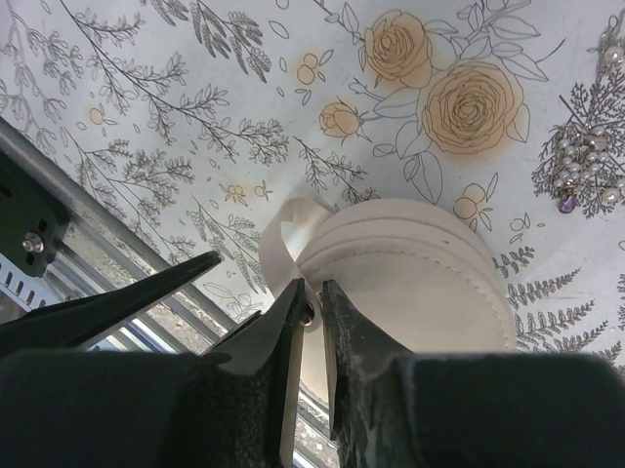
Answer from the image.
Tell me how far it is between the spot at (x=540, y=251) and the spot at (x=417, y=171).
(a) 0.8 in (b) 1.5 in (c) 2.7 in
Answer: (c)
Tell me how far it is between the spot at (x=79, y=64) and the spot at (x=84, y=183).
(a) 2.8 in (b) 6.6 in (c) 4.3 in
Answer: (a)
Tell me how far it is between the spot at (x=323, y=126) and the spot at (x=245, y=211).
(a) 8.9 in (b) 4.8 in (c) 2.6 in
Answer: (c)
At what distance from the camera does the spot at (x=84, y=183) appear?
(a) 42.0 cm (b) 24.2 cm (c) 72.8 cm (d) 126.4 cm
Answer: (b)
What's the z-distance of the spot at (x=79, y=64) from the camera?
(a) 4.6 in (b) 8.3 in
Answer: (b)
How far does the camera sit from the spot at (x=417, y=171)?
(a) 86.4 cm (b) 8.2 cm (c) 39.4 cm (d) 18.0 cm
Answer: (d)
